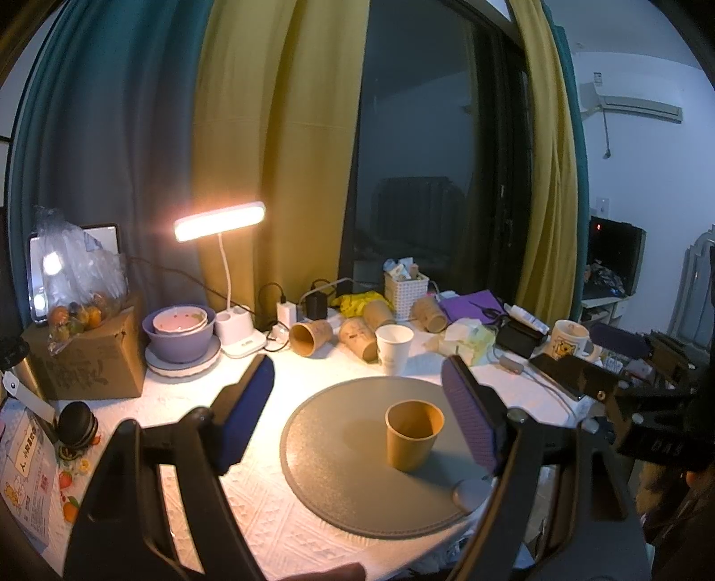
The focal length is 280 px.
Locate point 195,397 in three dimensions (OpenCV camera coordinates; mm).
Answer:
(-276, 186, 384)

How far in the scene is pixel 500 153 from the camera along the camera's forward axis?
1029 millimetres

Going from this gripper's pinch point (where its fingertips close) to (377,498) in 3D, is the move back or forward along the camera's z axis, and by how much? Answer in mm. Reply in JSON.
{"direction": "forward", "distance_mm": 120}

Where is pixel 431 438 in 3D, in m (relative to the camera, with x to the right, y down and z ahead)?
(0.082, 0.160, 0.257)

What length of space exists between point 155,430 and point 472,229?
139.0 centimetres

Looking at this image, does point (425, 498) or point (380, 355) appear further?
point (380, 355)

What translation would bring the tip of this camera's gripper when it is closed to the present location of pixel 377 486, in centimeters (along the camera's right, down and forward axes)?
(2.6, 20.3, 13.6)

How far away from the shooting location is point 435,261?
110.3 centimetres

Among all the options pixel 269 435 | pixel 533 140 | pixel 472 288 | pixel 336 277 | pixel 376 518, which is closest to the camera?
pixel 376 518

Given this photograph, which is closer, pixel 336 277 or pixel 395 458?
pixel 395 458

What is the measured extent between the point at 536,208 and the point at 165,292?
1362 mm

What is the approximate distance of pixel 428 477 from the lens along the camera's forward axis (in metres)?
0.277

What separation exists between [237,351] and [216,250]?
0.700ft

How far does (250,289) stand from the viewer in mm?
582

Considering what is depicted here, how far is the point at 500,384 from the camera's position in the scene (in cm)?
45.8

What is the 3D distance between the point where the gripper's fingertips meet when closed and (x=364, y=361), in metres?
0.437

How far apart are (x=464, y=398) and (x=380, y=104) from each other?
915 millimetres

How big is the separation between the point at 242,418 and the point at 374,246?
82.0 cm

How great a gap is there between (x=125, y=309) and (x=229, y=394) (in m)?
0.477

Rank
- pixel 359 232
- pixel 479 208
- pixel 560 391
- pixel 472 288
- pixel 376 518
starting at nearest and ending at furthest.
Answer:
pixel 376 518, pixel 560 391, pixel 359 232, pixel 479 208, pixel 472 288

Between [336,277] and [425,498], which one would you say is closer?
[425,498]

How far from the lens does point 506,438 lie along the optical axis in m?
0.068

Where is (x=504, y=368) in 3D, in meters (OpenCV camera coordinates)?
(0.316, 0.167, 0.505)

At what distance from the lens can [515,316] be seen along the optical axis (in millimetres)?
635

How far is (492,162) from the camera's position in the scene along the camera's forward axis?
1092 millimetres

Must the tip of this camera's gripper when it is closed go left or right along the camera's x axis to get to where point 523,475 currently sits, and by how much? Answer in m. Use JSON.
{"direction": "right", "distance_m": 0.044}

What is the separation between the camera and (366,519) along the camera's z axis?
0.222m
